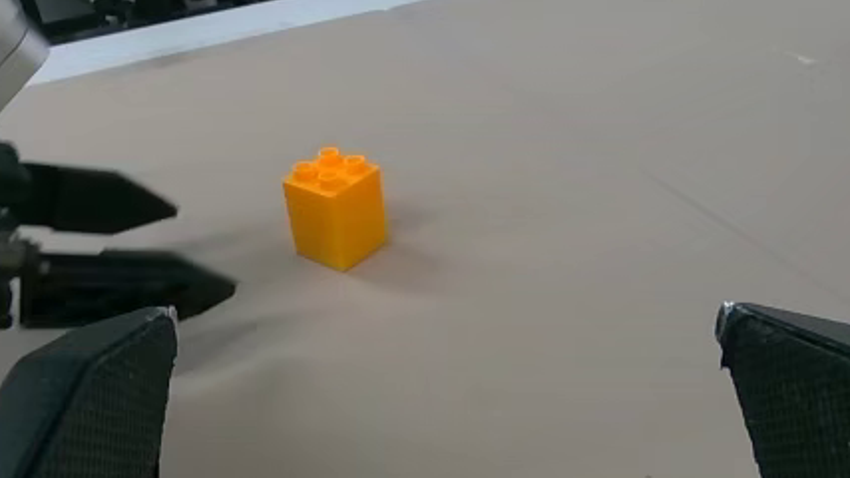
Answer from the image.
How wide does the hand have to open to take the yellow-orange cube at pixel column 337, row 216, in centimetres?

4.0

please estimate depth for the yellow-orange cube at pixel column 337, row 216
In centimetres, please.

32.0

